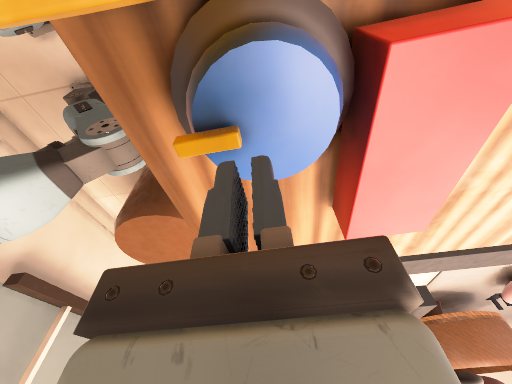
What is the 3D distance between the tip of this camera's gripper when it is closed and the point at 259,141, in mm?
51

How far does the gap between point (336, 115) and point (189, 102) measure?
0.353 ft

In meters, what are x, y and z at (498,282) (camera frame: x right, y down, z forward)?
(2.962, 1.105, 2.561)

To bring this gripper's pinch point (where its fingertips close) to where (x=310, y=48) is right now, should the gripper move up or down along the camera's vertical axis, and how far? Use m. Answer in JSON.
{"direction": "up", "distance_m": 0.081}

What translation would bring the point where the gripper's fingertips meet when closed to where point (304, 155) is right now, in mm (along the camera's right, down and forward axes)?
(46, -25, 48)

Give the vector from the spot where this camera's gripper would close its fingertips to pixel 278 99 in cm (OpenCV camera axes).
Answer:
(2.0, -5.8, 1.4)

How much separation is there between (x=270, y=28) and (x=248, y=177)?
0.110 metres

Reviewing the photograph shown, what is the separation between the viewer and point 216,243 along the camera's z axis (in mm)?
79

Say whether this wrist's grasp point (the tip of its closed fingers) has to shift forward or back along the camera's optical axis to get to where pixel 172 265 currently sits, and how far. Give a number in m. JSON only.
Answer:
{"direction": "back", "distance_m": 0.062}

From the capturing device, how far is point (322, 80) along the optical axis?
0.138m

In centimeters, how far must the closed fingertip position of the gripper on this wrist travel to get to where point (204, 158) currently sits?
13.6

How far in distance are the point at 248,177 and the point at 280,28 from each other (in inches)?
4.37

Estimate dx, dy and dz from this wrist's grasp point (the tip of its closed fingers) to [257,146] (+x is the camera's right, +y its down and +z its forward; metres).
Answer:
(0.005, -0.031, 0.040)

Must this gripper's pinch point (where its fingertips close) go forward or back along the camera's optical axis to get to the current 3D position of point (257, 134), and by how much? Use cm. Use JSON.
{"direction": "forward", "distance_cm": 3.2}

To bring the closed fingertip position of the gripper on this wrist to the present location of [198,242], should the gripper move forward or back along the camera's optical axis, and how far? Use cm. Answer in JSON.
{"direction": "back", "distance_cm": 5.1}

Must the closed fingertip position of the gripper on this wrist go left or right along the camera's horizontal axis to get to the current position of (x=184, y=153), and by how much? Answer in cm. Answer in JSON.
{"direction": "left", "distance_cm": 5.0}

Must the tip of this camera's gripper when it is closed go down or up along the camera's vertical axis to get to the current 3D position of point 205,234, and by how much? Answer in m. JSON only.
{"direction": "down", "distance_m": 0.023}

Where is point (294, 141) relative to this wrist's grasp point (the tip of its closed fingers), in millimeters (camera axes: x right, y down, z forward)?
(35, -35, 38)

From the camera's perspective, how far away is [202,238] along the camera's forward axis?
0.081m

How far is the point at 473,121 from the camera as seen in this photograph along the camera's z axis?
0.531 ft
